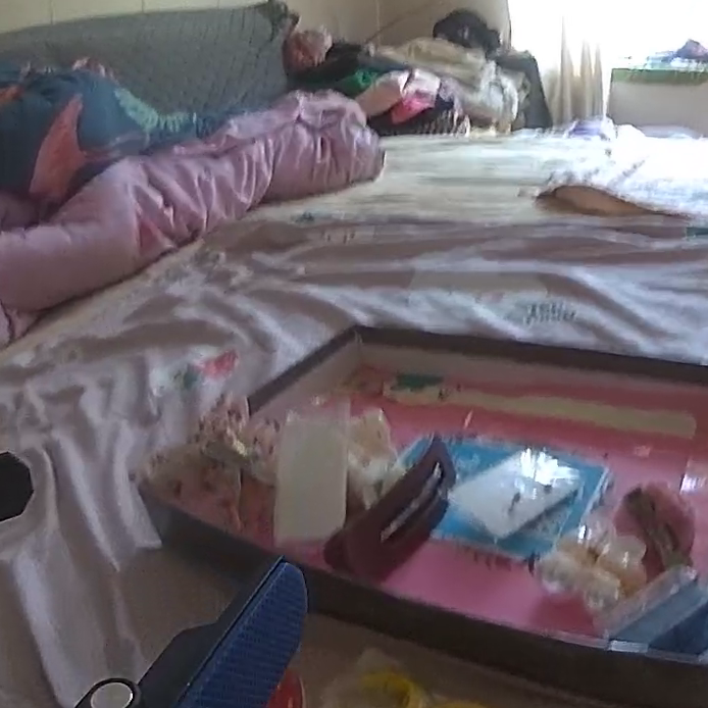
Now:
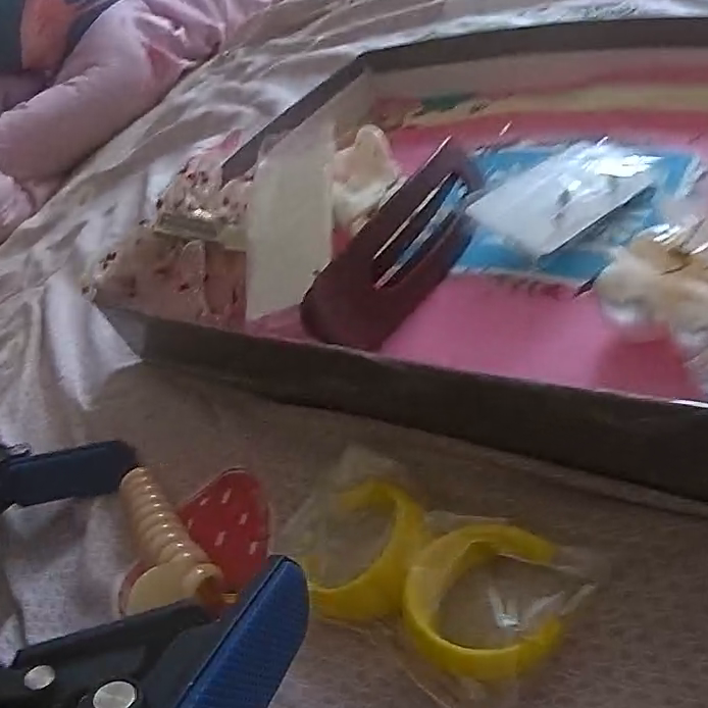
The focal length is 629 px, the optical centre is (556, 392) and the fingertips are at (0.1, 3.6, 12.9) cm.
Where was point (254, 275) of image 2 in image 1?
[281, 507]
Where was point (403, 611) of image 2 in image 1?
out of view
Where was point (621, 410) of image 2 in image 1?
[548, 644]
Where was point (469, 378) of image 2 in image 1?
[448, 613]
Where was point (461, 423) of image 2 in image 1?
[445, 642]
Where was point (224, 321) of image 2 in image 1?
[255, 536]
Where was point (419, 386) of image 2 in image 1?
[415, 614]
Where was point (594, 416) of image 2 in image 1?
[531, 645]
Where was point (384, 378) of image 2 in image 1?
[390, 606]
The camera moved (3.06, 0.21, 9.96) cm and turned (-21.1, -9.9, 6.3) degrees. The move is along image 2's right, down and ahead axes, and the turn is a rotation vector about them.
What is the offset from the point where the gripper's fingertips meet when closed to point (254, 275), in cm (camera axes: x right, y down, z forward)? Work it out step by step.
Same point in image 1: (281, 507)
Lens distortion: large, but it has little effect on this depth
Corrected for the turn = (281, 507) rotated by (21.1, 9.9, -6.3) degrees = (405, 295)
Disparity in x = 405 - 254 = 151 px
Pixels from centre = 405 - 556 = -151 px
Depth = (focal length * move right - pixels from centre * move ahead) / disparity = (629 * 3.06 - (-151) * 9.96) / 151 = (1924.74 - (-1503.96)) / 151 = 3428.7 / 151 = 22.7 cm
Right of the camera ≈ -12.1 cm
Down from the camera ≈ -4.6 cm
Offset = (right, down, depth) - fingertips = (-12.1, -4.6, 22.7) - (0.1, 3.6, 12.9) = (-12.2, -8.2, 9.8) cm
Between the fingers? no
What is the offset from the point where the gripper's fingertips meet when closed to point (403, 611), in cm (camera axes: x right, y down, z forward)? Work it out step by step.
Same point in image 1: out of view, so can't triangulate
Depth ≈ 12.7 cm
Right of the camera ≈ -3.3 cm
Down from the camera ≈ 4.7 cm
Offset = (right, down, depth) - fingertips = (-3.3, 4.7, 12.7) - (0.1, 3.6, 12.9) = (-3.4, 1.1, -0.2) cm
Between the fingers? maybe
